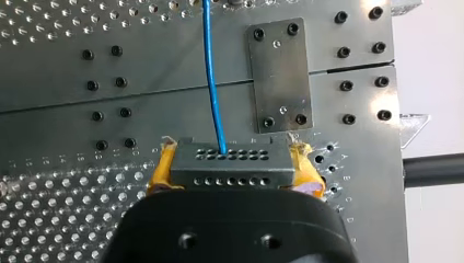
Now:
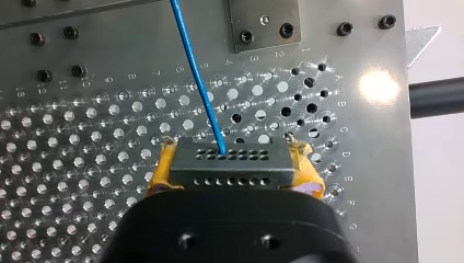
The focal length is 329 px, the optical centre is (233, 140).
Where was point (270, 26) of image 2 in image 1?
[288, 114]
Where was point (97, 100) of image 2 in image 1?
[144, 166]
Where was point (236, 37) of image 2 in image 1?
[260, 122]
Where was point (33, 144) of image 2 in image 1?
[87, 199]
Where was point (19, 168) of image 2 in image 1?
[74, 218]
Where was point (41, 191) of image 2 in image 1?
[91, 237]
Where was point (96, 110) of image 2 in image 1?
[143, 173]
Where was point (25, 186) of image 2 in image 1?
[79, 234]
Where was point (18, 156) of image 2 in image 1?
[74, 208]
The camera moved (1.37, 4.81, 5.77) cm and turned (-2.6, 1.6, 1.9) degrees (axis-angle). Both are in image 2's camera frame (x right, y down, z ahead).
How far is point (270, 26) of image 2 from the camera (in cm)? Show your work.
Same point in image 1: (288, 114)
Lens distortion: small
With the camera's turn undone = (288, 114) rotated by (2.6, -1.6, -1.9) degrees = (278, 97)
Disparity in y = 97 − 26 = 71 px
Pixels from centre = 97 − 140 = -43 px
Depth = (focal length × move down − pixels from centre × move ahead) / disparity = (329 × 4.81 − (-43) × 5.77) / 71 = (1582.49 − (-248.11)) / 71 = 1830.6 / 71 = 25.8 cm
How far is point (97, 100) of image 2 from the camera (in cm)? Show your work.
Same point in image 1: (144, 166)
Lens distortion: small
With the camera's turn undone = (144, 166) rotated by (2.6, -1.6, -1.9) degrees = (135, 154)
Disparity in y = 154 − 100 = 54 px
Pixels from centre = 154 − 140 = 14 px
Depth = (focal length × move down − pixels from centre × move ahead) / disparity = (329 × 4.81 − 14 × 5.77) / 54 = (1582.49 − 80.78) / 54 = 1501.71 / 54 = 27.8 cm
